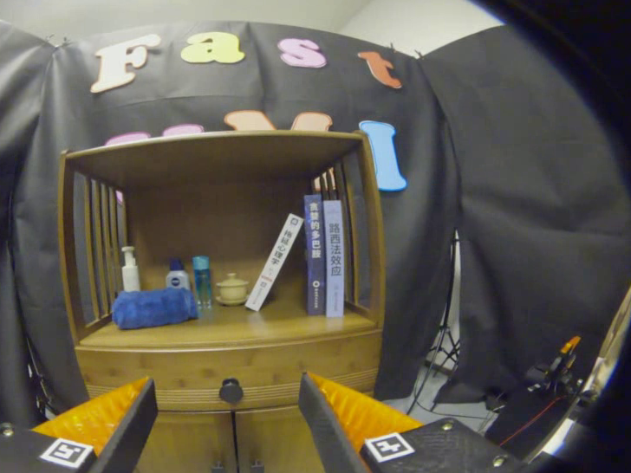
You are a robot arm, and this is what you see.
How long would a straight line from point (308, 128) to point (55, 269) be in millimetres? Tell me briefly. Roughly 935 mm in a straight line.
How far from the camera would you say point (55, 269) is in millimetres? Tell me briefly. Close to 553 mm.
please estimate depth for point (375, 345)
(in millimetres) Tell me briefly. Maybe 471 mm.
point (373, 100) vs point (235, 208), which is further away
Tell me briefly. It would be point (373, 100).
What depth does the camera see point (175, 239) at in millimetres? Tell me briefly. 706 mm from the camera.
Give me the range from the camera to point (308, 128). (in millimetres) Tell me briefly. About 880 mm from the camera.
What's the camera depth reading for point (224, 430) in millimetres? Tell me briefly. It's roughly 381 mm from the lens.
